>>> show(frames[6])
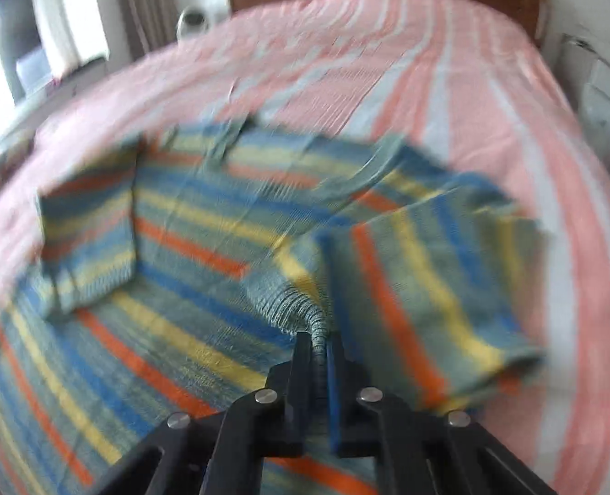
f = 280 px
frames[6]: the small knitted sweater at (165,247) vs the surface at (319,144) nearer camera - the small knitted sweater at (165,247)
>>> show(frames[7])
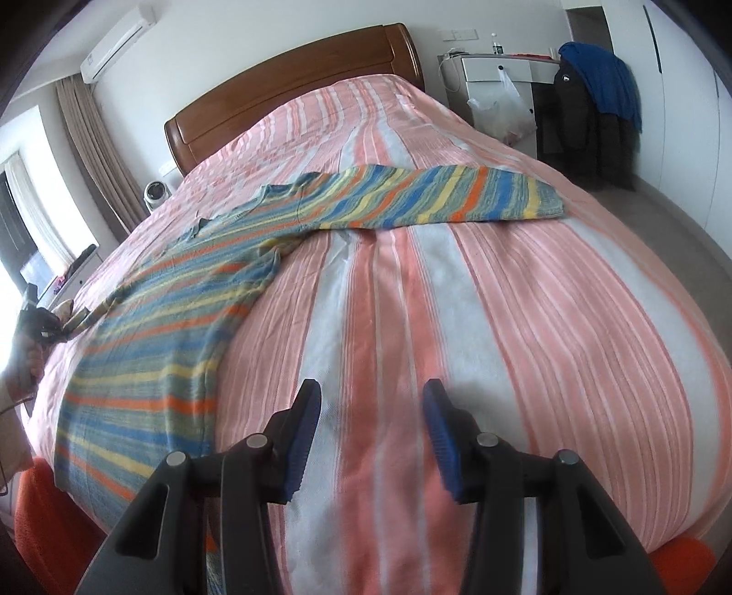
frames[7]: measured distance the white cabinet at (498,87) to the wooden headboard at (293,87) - 1170 mm
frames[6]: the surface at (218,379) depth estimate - 119 mm
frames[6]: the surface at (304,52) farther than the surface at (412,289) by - 381 mm
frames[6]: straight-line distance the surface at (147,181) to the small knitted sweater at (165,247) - 101 mm
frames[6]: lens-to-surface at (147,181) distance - 232 mm
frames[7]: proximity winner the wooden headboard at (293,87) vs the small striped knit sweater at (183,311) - the small striped knit sweater
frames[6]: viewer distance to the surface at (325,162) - 218 mm
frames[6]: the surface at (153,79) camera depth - 530 mm
